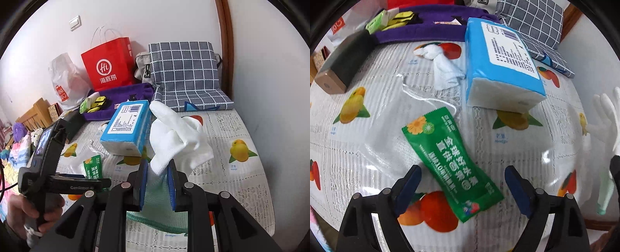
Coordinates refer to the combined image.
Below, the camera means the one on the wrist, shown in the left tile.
Determine whether the red paper bag at pixel [110, 64] is positioned farther from the camera than the white glove at pixel [174, 133].
yes
Determine whether the purple cloth at pixel [124, 93] is positioned farther from the camera than the checked cushion at pixel [184, 71].
yes
Determine whether the spot at pixel [209, 177] is positioned farther from the camera than the white plastic bag at pixel [66, 79].
no
Determine whether the spot at pixel [243, 151] is positioned farther from the camera than the spot at pixel [132, 226].
yes
Determine whether the spot at pixel [185, 88] is positioned farther from the camera than the spot at pixel [69, 124].
yes
The purple cloth at pixel [124, 93] from the checked cushion at pixel [184, 71], distance? A rough figure will do.
293 millimeters
What is the distance between the camera and the spot at pixel [169, 75]? A rough figure will do.
419 millimeters
